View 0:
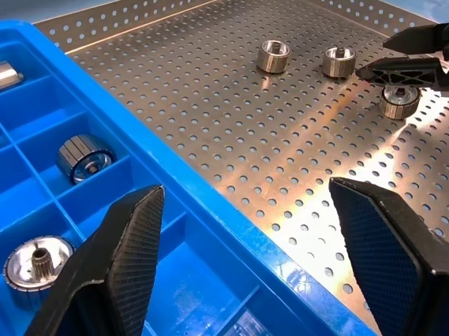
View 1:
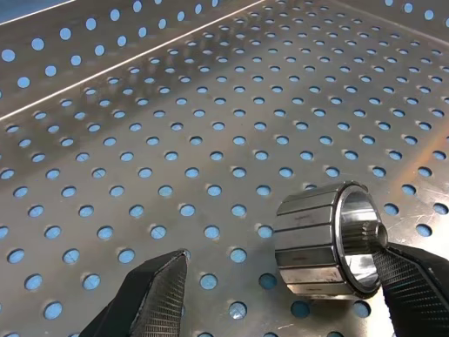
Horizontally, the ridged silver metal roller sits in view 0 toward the right.
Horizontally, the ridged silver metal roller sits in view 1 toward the right.
